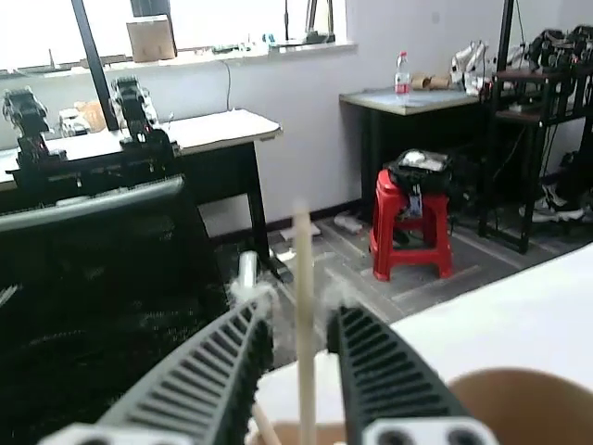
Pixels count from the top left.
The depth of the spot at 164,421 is 8.0 cm.
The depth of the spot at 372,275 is 170.7 cm.
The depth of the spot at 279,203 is 226.5 cm.
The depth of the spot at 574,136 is 221.8 cm.
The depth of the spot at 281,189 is 224.6 cm.
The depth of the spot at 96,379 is 57.6 cm.
